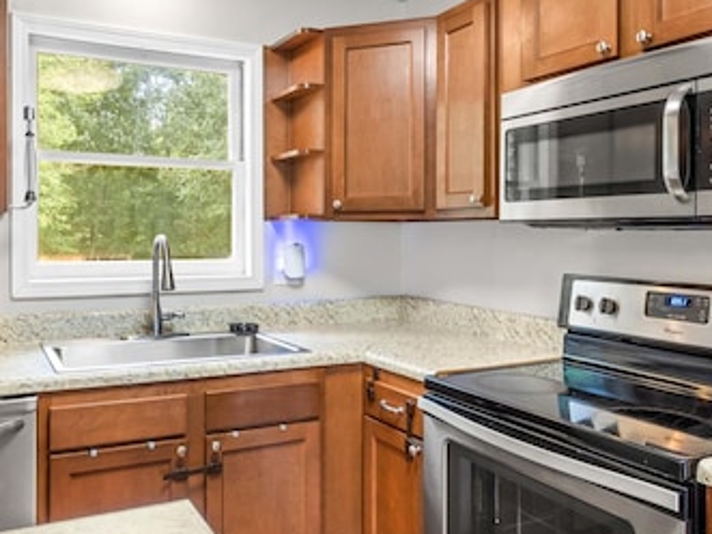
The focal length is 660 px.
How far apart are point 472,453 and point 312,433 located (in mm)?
633

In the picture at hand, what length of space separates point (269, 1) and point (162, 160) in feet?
2.83

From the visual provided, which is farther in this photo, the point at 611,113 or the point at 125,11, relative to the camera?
the point at 125,11

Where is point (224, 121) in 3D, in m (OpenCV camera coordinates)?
(-0.59, -0.65, 2.87)

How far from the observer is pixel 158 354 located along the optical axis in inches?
99.0

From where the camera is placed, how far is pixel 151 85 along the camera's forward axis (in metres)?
2.69

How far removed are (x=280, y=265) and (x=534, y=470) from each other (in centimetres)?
156

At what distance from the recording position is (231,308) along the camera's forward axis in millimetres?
2741

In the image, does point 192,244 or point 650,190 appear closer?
point 650,190

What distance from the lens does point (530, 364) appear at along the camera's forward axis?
2173 millimetres

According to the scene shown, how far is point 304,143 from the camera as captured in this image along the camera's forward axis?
2.81 meters

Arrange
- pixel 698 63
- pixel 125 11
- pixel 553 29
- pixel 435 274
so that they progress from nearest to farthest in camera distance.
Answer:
1. pixel 698 63
2. pixel 553 29
3. pixel 125 11
4. pixel 435 274

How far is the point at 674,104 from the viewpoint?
5.32 ft

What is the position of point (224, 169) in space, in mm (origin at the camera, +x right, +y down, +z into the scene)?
(-591, -437, 2861)

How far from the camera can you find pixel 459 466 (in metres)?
1.88

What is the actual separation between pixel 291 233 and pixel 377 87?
77 cm

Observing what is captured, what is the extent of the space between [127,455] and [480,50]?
1759 mm

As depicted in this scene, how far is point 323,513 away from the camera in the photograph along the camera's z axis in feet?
7.50

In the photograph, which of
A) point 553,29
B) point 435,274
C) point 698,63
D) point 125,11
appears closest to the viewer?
point 698,63

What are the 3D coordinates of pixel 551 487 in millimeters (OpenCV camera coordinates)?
(437, 501, 1604)

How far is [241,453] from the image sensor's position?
83.7 inches

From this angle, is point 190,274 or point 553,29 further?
point 190,274

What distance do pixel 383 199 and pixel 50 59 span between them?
143cm
